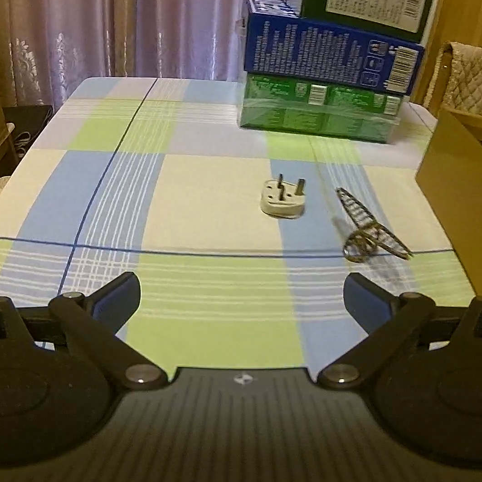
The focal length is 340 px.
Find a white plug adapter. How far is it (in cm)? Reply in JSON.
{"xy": [282, 199], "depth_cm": 38.1}
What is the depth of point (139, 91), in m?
0.608
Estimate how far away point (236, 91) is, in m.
0.644
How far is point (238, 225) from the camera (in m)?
0.372
